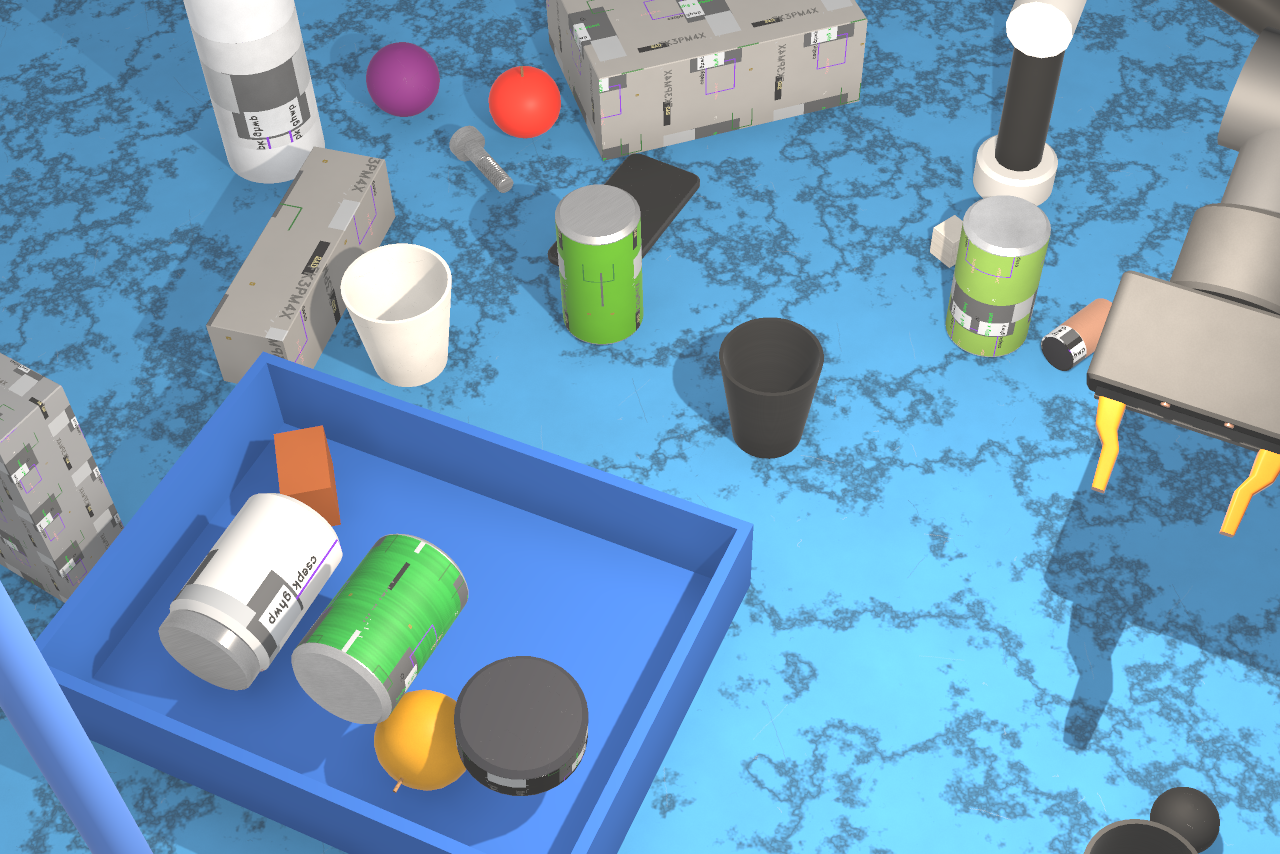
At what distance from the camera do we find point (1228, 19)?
1.63 metres

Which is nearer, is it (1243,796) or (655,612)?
(1243,796)

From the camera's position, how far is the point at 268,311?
132.4 centimetres

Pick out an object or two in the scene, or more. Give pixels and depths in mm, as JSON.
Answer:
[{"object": "bolt", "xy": [474, 151], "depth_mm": 1503}, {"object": "cup", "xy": [401, 296], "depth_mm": 1369}]

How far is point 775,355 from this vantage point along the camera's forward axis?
1302 mm

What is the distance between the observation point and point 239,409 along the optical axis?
126.6 centimetres

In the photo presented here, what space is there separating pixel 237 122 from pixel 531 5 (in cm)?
34.9

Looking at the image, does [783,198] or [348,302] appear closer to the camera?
[348,302]

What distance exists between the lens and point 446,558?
1128 mm

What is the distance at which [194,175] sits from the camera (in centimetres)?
152.4

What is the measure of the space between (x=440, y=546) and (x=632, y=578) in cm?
14.5

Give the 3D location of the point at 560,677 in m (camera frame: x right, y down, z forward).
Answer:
(-0.051, 0.160, 1.089)

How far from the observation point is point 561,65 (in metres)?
1.60

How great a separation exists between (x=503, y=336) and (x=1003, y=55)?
0.57 m

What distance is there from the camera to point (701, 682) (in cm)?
118.4

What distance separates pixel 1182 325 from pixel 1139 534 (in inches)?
15.11

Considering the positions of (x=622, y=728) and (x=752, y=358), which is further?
(x=752, y=358)

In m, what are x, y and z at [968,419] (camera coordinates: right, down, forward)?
(0.256, -0.006, 1.328)
